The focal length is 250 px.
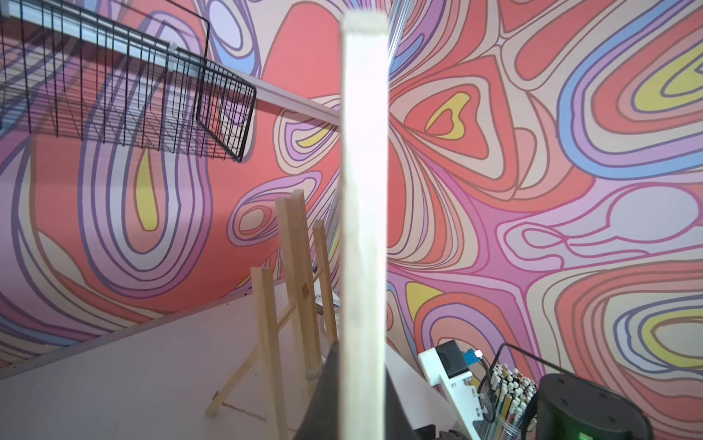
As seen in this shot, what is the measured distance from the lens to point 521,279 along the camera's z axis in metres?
0.49

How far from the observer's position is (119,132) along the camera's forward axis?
0.36 m

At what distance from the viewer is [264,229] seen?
2.065 ft

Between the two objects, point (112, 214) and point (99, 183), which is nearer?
point (99, 183)

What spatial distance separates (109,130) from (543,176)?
2.350 ft

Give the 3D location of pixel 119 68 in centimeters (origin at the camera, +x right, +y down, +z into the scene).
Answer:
(-31.5, -18.7, 33.0)

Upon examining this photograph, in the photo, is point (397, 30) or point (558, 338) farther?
point (397, 30)

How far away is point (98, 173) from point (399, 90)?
61.9 centimetres

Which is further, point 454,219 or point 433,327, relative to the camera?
point 433,327

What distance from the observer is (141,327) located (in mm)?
480

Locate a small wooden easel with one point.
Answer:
(297, 285)

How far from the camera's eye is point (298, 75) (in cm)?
52.1

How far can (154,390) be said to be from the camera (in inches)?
15.10

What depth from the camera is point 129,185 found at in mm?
396

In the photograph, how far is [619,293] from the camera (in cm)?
40.5

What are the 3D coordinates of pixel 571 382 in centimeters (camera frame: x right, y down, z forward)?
(19.6, 13.9, 22.0)

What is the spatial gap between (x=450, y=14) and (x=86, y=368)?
917 mm

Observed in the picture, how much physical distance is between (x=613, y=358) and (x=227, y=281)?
777 millimetres
